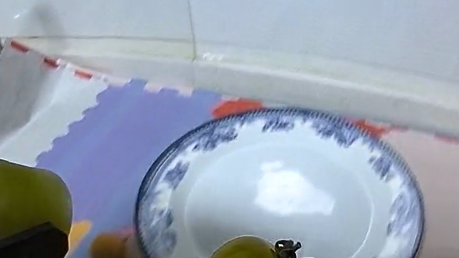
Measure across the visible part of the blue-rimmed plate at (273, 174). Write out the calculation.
Physical size ≈ 22.1 cm
Edges: (140, 187), (423, 217)
Size in the image = √((423 - 140)² + (217 - 187)²) = 285 px
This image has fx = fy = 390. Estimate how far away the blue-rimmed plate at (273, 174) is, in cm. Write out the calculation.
Depth = focal length · physical size / size in the image = 390 · 22.1 / 285 = 30.2 cm
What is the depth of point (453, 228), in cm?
26.9
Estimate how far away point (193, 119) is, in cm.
38.5
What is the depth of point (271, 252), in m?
0.111
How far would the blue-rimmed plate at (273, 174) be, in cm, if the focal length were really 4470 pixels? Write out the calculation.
Depth = focal length · physical size / size in the image = 4470 · 22.1 / 285 = 346.6 cm
